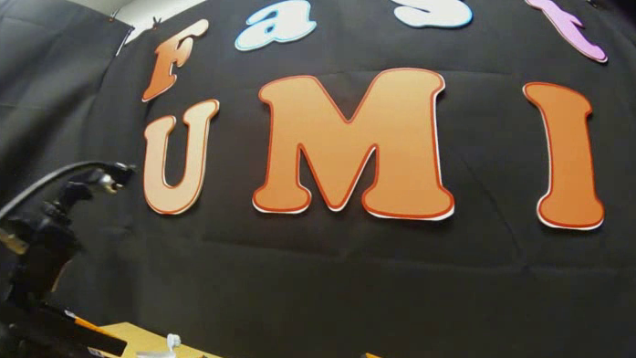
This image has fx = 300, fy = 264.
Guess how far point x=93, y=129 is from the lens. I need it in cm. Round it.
79
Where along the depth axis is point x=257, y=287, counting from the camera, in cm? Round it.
53
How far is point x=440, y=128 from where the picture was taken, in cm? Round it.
44
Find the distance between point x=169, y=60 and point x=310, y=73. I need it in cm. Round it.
53
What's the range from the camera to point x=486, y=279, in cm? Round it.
38
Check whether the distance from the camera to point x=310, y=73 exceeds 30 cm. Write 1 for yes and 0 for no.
1
